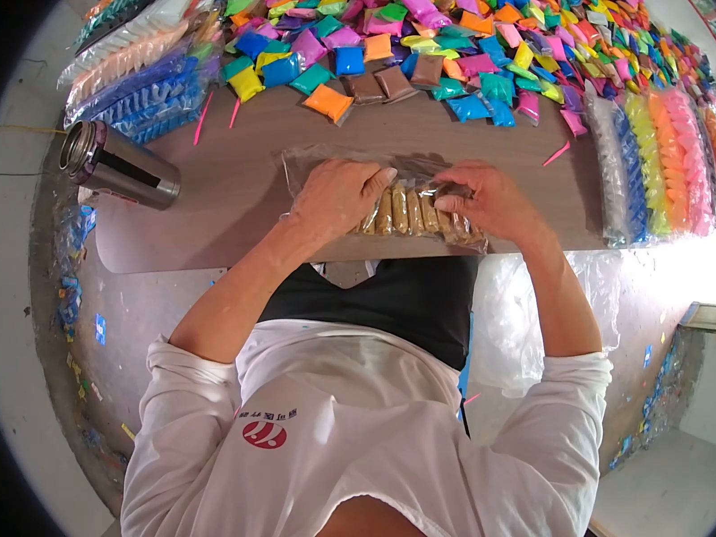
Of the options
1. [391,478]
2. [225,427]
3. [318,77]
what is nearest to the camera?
[391,478]

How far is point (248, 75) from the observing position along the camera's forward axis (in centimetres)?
35.1

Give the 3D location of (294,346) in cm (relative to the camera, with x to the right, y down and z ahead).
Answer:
(-9.5, 11.4, 38.6)

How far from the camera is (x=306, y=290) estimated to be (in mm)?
488

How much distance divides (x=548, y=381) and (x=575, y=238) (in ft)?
0.873

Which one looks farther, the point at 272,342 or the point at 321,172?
the point at 272,342

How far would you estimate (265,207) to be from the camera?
362mm

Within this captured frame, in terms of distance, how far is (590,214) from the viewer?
14.67 inches

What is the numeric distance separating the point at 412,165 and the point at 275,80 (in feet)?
0.884

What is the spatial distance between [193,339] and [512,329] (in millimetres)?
688

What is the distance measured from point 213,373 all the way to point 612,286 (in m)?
1.048

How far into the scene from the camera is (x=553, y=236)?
25.1cm

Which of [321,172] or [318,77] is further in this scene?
[318,77]

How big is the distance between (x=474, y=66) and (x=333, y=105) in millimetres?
245

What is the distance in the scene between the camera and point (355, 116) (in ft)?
1.213

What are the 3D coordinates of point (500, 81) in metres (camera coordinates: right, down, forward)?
(0.225, -0.310, 0.328)

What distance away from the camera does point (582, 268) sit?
525 mm

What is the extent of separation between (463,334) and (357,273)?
59.0cm

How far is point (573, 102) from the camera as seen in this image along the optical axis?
336mm

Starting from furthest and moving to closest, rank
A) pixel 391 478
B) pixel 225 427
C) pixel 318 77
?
pixel 318 77, pixel 225 427, pixel 391 478

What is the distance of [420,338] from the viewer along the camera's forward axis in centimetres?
40.6

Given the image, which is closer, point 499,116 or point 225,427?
point 225,427

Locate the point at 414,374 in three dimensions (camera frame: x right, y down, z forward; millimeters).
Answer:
(76, 149, 359)
